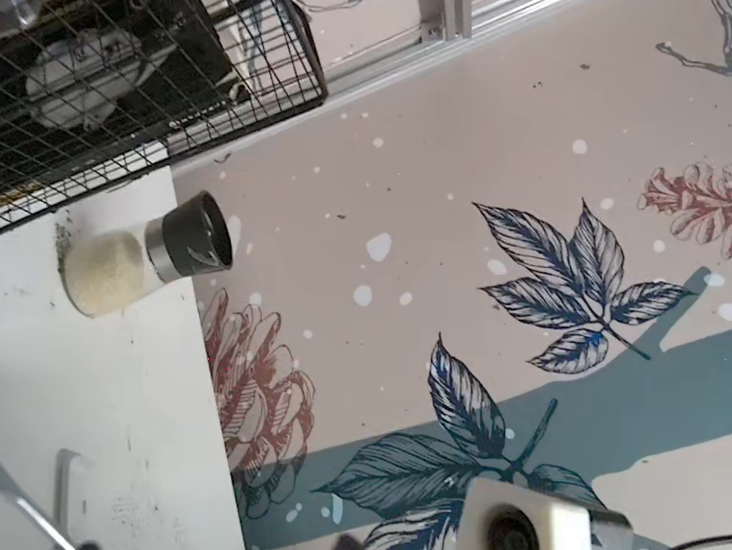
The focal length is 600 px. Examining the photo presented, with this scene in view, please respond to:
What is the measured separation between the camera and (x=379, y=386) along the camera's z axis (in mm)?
764

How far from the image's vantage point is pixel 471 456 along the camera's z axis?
2.409 feet

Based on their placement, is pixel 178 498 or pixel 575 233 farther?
pixel 575 233

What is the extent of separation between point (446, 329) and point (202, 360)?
288mm

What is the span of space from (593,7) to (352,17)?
0.968 feet

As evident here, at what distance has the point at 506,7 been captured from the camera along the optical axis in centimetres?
80.9

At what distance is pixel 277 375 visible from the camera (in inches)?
30.88

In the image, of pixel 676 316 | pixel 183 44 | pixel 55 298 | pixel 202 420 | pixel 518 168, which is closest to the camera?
pixel 183 44

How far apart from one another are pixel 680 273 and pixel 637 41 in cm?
26.1

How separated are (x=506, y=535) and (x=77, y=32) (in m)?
0.309

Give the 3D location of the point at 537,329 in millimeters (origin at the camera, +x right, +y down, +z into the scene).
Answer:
(176, 52, 748)

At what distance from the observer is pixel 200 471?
616 mm

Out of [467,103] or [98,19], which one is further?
[467,103]

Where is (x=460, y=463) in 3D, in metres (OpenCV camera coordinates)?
(0.092, 0.190, 0.736)

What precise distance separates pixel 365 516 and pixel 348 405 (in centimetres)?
11.4

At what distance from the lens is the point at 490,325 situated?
29.80 inches

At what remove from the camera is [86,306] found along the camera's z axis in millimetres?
458

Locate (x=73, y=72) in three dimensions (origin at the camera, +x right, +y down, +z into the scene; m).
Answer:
(-0.165, -0.107, 0.309)

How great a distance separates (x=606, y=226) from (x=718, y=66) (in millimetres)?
209

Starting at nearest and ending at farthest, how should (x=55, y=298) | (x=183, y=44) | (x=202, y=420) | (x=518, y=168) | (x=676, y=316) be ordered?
(x=183, y=44)
(x=55, y=298)
(x=202, y=420)
(x=676, y=316)
(x=518, y=168)

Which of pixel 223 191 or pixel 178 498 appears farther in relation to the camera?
pixel 223 191

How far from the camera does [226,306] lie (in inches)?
31.99

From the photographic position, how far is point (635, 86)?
0.786m
